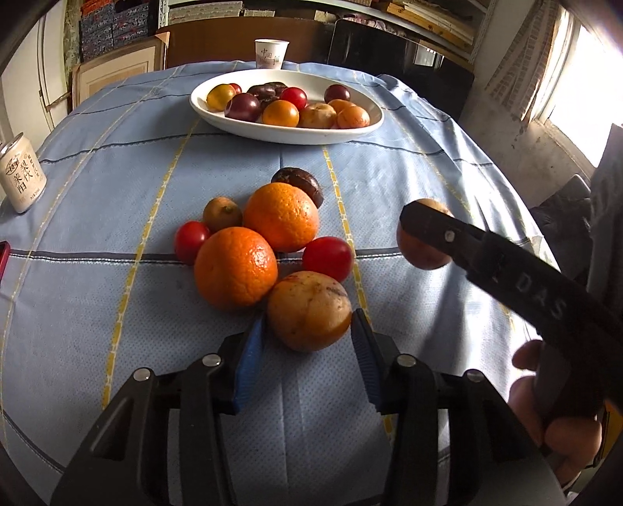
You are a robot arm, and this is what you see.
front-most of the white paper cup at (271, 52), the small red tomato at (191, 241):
small red tomato
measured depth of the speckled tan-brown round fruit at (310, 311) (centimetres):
10.7
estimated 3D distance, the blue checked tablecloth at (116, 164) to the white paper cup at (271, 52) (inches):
15.1
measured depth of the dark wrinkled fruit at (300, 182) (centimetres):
15.9
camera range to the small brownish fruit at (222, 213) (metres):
0.144
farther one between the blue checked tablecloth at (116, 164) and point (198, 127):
point (198, 127)
